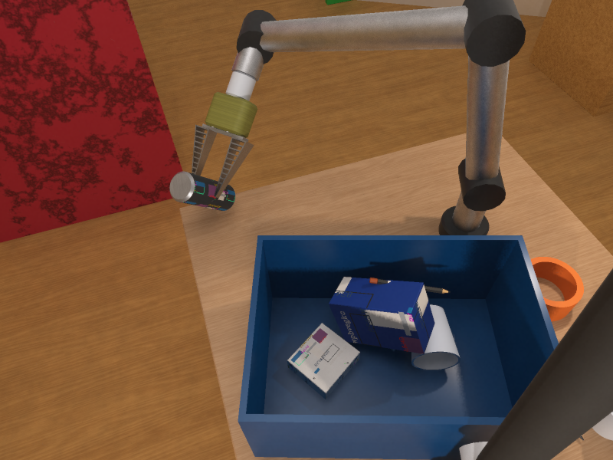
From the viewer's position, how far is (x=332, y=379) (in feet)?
2.236

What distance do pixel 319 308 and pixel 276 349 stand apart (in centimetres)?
10.1

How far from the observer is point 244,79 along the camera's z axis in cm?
81.1

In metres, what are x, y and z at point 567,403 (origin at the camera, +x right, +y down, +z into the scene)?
(0.143, 0.095, 0.253)

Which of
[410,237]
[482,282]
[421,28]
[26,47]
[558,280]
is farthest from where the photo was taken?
[26,47]

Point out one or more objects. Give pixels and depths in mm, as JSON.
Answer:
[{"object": "cup", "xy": [438, 344], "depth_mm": 667}, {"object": "can", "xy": [200, 192], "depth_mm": 794}, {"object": "box", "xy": [323, 360], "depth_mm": 699}]

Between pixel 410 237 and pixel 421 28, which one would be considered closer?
pixel 421 28

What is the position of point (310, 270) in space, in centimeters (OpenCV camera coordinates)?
(0.7, 6.3, 73.0)

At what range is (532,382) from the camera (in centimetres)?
29.2

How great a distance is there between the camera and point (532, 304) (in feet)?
2.007

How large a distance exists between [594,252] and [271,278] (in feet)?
1.937

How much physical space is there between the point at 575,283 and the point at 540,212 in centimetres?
19.5

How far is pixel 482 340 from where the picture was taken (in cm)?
74.3

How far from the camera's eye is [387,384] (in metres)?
0.703

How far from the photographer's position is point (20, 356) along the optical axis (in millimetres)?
1582

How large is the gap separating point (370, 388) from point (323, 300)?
0.546ft

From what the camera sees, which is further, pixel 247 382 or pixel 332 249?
pixel 332 249

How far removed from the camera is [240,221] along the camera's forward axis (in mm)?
911
